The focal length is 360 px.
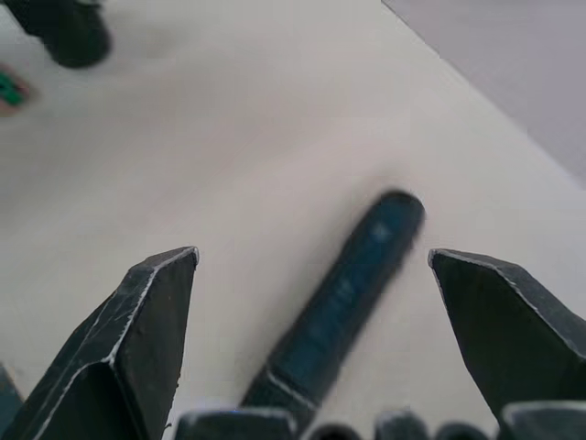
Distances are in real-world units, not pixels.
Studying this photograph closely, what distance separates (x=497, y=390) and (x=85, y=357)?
0.076 metres

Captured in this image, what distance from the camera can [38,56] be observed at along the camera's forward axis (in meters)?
0.248

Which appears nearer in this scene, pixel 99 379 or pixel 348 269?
pixel 99 379

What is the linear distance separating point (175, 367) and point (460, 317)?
6.8 cm

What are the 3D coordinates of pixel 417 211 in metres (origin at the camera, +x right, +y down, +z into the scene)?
(0.071, -0.003, 0.208)

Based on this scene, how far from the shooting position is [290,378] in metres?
0.166

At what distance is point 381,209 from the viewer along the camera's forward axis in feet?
0.686

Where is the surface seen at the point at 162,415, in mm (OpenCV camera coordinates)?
(-26, 39, 70)

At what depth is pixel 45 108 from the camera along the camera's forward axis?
0.774 ft

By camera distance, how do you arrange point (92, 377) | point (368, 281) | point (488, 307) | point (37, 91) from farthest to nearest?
point (37, 91) → point (368, 281) → point (488, 307) → point (92, 377)

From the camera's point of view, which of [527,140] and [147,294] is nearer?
[147,294]

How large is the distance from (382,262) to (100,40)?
240 millimetres

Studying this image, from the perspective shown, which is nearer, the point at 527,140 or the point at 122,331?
the point at 122,331

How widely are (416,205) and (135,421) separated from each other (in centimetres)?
18.3

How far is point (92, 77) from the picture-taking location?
247 millimetres

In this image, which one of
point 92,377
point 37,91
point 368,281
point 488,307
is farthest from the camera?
point 37,91

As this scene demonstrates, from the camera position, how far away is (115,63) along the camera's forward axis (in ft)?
0.829

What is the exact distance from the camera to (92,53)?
248 millimetres

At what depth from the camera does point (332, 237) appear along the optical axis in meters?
0.217

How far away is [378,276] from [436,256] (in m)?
0.089

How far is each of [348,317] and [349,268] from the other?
0.026 meters

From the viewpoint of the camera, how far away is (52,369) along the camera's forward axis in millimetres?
57

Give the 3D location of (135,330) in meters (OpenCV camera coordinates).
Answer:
(-0.028, 0.020, 0.063)
